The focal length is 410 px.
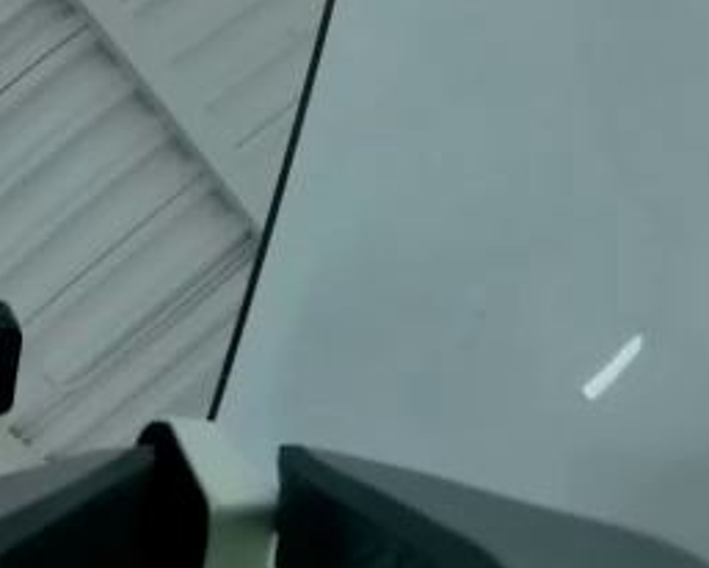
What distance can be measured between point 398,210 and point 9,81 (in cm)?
159.0

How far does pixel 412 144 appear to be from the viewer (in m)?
0.29

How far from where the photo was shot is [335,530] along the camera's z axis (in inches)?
3.36

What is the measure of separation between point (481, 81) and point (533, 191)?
0.279 ft

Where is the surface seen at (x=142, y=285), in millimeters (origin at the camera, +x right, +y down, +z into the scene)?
(-857, 19, 1543)

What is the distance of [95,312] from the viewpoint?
4.811 ft

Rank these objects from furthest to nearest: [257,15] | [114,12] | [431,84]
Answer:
1. [257,15]
2. [114,12]
3. [431,84]

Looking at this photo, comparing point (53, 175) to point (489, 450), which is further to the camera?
point (53, 175)

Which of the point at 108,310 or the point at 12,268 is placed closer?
the point at 12,268

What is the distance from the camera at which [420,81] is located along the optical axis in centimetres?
29.6

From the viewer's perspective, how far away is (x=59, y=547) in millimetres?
58

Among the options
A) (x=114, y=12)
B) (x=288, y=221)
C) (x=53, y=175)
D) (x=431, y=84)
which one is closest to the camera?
(x=431, y=84)

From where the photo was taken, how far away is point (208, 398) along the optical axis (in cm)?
187.8

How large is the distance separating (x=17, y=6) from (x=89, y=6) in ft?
1.15

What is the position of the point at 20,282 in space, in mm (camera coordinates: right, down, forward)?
(-1273, 24, 1263)

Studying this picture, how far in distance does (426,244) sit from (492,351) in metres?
0.08

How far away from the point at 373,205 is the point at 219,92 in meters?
1.46

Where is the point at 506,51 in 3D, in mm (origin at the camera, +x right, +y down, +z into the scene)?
(99, -136, 236)

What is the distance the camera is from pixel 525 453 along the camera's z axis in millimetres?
197

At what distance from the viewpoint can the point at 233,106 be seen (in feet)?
5.03

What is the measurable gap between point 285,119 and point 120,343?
3.966 ft

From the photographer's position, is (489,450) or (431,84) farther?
(431,84)

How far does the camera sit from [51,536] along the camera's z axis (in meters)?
0.06
